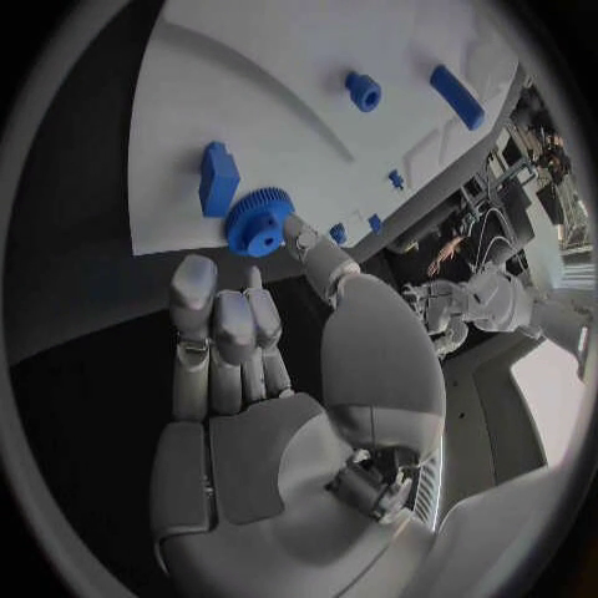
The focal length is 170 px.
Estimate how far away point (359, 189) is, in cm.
17.3
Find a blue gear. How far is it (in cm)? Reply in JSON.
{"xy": [254, 227], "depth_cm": 11.7}
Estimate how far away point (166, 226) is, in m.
0.089
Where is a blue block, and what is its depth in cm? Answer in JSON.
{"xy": [218, 171], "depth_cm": 5.9}
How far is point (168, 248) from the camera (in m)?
0.104
